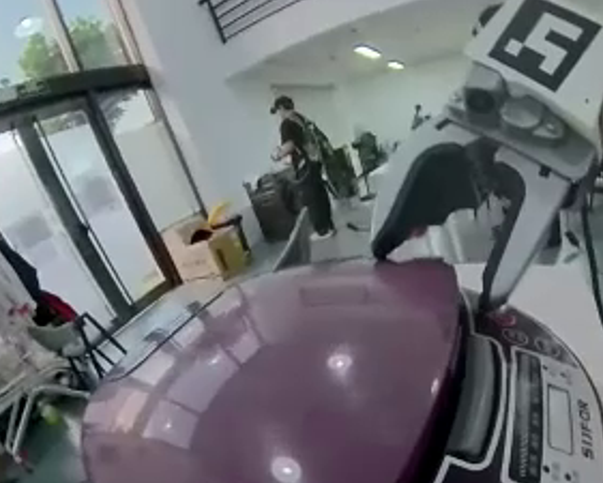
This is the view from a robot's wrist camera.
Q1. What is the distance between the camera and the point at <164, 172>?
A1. 4221 mm

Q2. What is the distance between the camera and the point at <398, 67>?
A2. 6561 mm

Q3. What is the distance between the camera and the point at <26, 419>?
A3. 1554 mm

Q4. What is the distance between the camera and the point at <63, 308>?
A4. 2384 mm

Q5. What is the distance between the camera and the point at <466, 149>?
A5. 215 mm

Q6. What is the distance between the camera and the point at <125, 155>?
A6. 3748 mm

